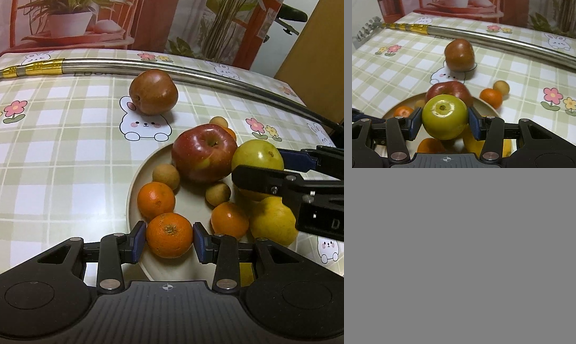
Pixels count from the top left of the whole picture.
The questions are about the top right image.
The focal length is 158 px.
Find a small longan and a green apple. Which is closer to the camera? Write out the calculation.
Small longan: at (501, 87), depth: about 24.7 cm
Green apple: at (444, 116), depth: about 12.3 cm
Comparison: 12.3 < 24.7
Closer: green apple
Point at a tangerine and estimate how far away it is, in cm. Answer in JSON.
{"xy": [491, 98], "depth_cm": 22.6}
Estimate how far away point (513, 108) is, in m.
0.24
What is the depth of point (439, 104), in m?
0.13
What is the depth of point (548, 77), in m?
0.27
